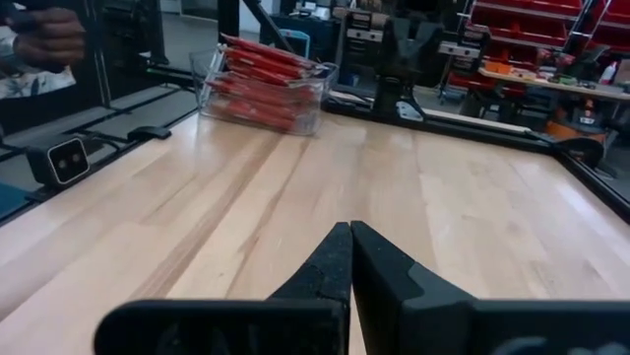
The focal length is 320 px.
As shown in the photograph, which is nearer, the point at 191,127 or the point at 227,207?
the point at 227,207

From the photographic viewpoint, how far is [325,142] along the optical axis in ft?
1.823

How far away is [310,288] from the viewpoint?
6.2cm

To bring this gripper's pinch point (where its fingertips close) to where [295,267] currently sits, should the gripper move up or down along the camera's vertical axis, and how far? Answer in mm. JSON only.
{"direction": "down", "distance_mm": 65}

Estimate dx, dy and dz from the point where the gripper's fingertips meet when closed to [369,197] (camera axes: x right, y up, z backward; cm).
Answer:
(6.0, -0.7, -31.4)

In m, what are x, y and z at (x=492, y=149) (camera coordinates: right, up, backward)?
(0.354, 0.059, -0.634)

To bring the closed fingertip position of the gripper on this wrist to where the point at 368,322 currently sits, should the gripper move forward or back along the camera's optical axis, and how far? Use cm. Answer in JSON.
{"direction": "back", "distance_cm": 2.9}

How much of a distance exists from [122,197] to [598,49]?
387.9 cm

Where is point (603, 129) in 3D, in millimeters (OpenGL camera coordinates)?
(2264, 385, -2476)

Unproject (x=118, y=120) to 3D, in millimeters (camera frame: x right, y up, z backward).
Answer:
(-1580, 462, -2520)

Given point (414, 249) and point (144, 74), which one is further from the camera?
point (144, 74)

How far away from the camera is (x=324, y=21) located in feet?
7.523

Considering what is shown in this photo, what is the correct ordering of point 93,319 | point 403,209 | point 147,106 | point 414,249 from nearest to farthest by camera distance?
point 93,319 → point 414,249 → point 403,209 → point 147,106

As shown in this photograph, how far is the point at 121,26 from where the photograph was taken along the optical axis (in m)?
0.695

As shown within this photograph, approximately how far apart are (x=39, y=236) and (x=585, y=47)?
4189 millimetres

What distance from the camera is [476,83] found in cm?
275.9

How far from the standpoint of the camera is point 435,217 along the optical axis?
402mm

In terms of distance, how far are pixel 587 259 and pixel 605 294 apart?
0.183 feet

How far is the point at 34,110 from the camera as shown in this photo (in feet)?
7.015

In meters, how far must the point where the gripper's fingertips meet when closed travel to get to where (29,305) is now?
0.265

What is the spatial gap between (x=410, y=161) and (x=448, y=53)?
192mm

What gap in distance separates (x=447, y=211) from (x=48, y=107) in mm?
2799

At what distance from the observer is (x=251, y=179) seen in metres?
0.420

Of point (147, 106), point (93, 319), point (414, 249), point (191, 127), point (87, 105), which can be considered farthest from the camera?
point (147, 106)

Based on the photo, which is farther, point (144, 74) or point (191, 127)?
point (144, 74)

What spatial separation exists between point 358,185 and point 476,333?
41.1cm

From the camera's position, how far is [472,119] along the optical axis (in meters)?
0.750
